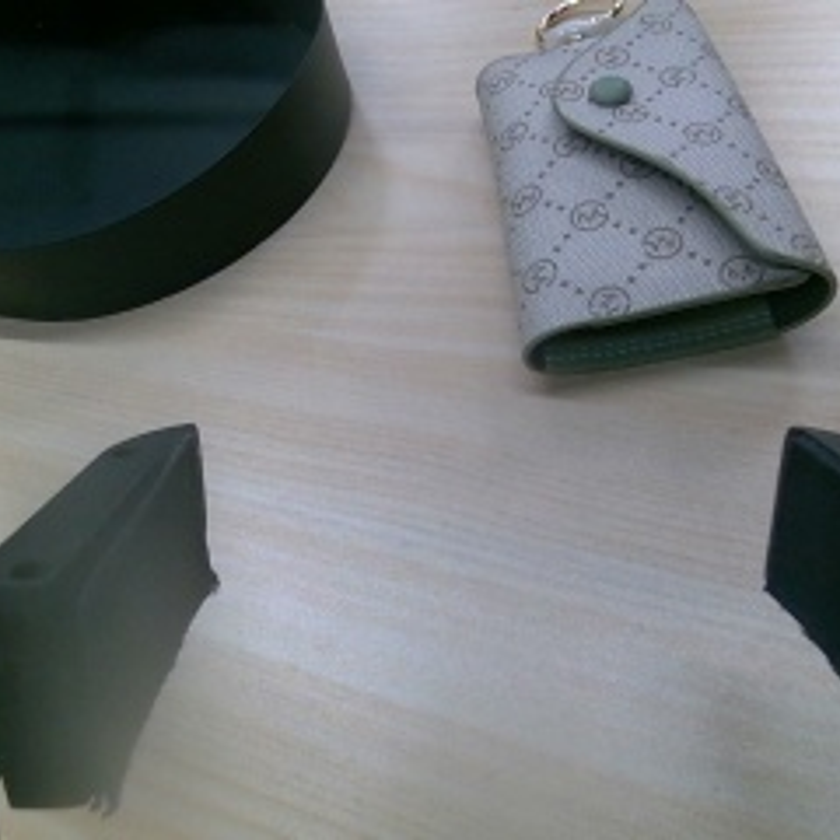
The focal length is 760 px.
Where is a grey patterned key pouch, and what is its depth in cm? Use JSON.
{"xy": [663, 253], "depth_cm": 16.3}
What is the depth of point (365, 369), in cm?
19.0
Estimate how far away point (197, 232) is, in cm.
20.9
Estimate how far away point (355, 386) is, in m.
0.188
